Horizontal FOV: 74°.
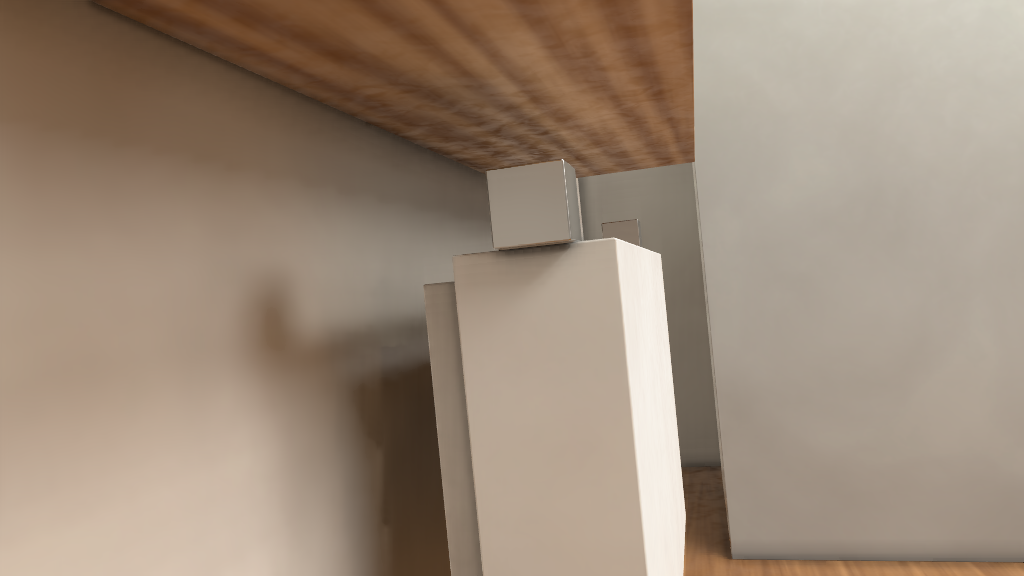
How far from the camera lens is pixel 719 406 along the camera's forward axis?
4.521 feet

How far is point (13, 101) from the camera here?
34.8 centimetres

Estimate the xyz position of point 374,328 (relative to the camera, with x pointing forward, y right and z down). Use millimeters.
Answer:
(709, -142, 42)

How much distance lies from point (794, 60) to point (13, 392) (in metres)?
1.355

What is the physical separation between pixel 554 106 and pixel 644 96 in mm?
97

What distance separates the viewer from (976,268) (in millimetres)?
1254

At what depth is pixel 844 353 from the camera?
131.5 cm

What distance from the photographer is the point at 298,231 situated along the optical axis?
23.18 inches

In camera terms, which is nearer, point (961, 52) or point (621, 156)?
point (621, 156)

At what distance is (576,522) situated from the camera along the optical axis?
522 millimetres

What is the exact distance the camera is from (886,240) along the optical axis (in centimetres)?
129.1

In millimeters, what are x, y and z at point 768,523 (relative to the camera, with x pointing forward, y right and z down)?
(1360, 508, 466)

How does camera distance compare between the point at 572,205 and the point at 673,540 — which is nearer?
the point at 572,205

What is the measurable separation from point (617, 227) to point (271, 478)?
2.454 feet

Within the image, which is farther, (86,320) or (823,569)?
(823,569)

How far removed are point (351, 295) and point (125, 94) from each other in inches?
11.42

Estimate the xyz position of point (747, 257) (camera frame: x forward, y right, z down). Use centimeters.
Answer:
(135.6, 46.5, -6.0)

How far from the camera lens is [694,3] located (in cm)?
136.8

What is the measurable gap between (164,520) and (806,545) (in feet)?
4.159

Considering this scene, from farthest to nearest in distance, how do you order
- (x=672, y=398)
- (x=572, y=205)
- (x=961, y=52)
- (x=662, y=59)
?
(x=961, y=52) → (x=672, y=398) → (x=662, y=59) → (x=572, y=205)

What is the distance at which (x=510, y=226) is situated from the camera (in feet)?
1.665

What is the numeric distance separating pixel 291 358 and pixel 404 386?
21.9cm

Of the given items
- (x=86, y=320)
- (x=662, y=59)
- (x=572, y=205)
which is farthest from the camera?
(x=662, y=59)
